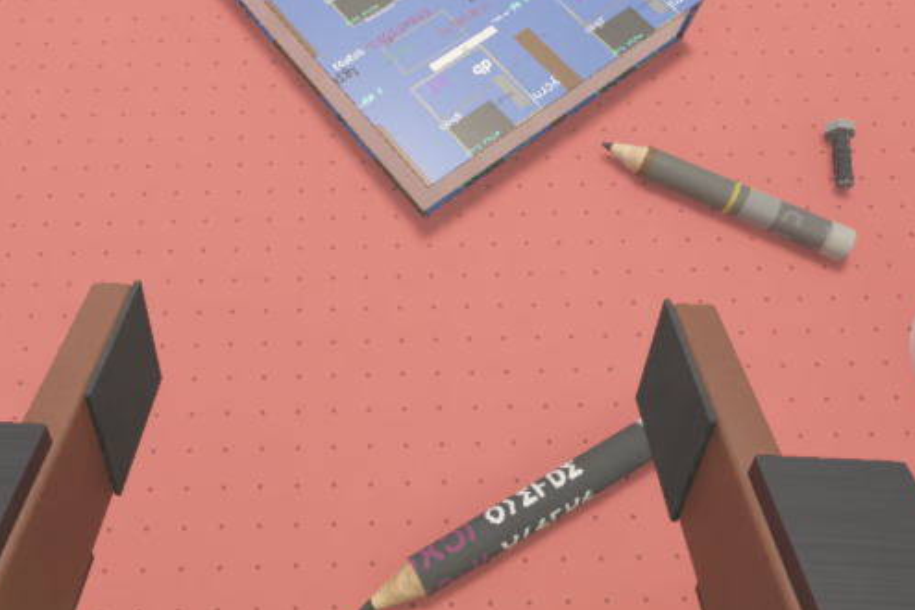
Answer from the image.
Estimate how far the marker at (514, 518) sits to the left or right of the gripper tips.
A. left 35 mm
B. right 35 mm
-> B.
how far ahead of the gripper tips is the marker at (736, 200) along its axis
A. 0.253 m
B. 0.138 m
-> B.
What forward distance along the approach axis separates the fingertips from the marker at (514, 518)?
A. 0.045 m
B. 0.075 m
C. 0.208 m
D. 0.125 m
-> A.
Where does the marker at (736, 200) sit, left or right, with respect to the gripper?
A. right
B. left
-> A.
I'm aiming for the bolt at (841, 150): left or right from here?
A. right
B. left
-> A.
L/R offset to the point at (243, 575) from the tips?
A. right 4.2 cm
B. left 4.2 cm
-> B.
